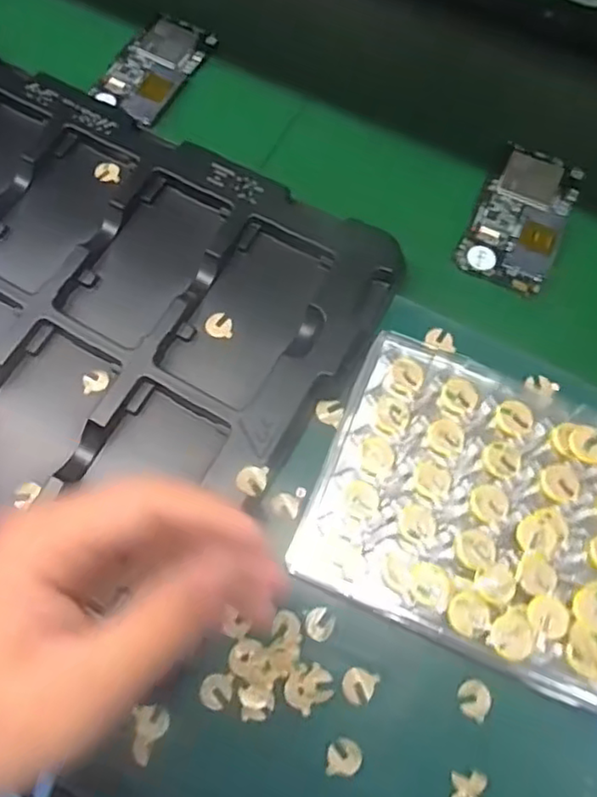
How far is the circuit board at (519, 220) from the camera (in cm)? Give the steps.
Edges: (545, 154), (493, 282)
Physical span ≈ 10.5 cm
Span in the image = √((545 - 493)² + (282 - 154)²) = 138 px
Focal length ≈ 640 px
Distance from the camera = focal length × physical span / span in the image = 640 × 10.5 / 138 = 48.7 cm
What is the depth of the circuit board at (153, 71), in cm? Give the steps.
Edges: (189, 23), (119, 109)
Physical span ≈ 9.4 cm
Span in the image = √((189 - 119)² + (109 - 23)²) = 111 px
Distance from the camera = focal length × physical span / span in the image = 640 × 9.4 / 111 = 54.2 cm
